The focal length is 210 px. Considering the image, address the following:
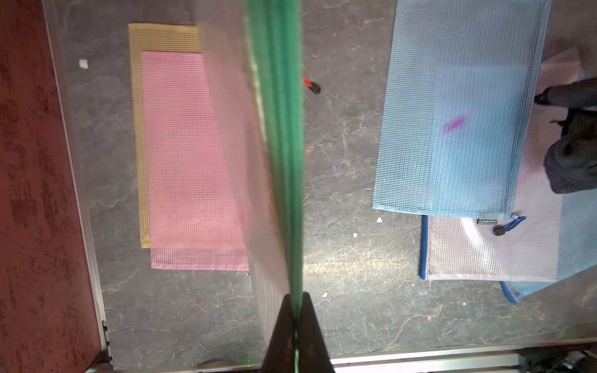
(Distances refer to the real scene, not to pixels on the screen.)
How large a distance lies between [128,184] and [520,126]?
2.192 feet

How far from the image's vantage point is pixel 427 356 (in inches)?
15.22

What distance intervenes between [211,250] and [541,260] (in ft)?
1.905

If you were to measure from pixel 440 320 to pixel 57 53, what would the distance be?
78.3 centimetres

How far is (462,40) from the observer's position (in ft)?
1.105

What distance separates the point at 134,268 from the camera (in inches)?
14.55

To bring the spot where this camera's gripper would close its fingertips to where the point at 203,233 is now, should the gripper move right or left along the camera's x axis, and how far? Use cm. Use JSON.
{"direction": "left", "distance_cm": 16.2}

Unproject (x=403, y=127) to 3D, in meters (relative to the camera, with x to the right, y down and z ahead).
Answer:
(0.179, -0.090, 0.348)

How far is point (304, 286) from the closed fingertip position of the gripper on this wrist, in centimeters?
30.4

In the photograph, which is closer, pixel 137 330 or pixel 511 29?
pixel 511 29

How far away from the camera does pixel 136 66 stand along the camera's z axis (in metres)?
0.339

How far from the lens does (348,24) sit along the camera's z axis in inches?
13.17

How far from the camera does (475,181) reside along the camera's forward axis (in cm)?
35.5

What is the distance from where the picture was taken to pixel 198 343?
1.259 feet

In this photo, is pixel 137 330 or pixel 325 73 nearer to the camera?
pixel 325 73

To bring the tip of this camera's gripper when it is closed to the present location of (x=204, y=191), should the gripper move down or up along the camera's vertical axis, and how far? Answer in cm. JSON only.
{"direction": "up", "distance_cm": 3.9}

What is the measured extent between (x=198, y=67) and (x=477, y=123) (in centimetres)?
46.8

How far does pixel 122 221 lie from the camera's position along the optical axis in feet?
1.187

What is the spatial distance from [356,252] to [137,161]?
404mm

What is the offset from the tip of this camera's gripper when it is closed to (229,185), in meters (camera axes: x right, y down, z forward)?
(-0.114, -0.049, 0.261)

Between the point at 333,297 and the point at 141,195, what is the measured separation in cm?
37.5

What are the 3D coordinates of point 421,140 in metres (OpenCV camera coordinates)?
(0.209, -0.069, 0.350)

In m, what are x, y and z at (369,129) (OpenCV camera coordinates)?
(0.122, -0.087, 0.349)

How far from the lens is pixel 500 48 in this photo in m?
0.337
